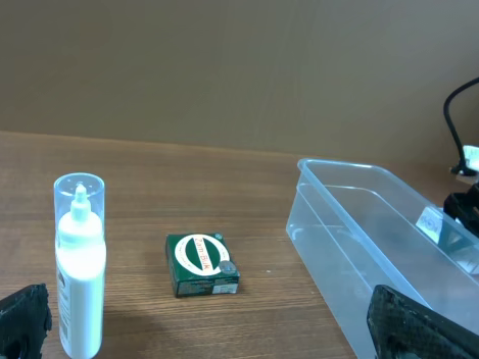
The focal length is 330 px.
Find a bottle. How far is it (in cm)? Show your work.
Pixel: (78, 187)
Edges: (56, 268), (104, 267)
Size in the image = sqrt((104 - 56)^2 + (268 - 267)^2) = 48 px
Physical size ≈ 2.9 cm
Distance = focal length * physical size / size in the image = 330 * 2.9 / 48 = 19.9 cm
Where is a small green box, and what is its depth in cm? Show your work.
Pixel: (204, 274)
Edges: (168, 266), (231, 262)
Size in the image = sqrt((231 - 168)^2 + (266 - 262)^2) = 63 px
Physical size ≈ 6.3 cm
Distance = focal length * physical size / size in the image = 330 * 6.3 / 63 = 33.0 cm
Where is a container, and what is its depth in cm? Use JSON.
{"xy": [364, 245], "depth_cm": 27.1}
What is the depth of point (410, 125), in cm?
69.6
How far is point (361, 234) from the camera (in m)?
0.282
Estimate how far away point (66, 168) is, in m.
0.484
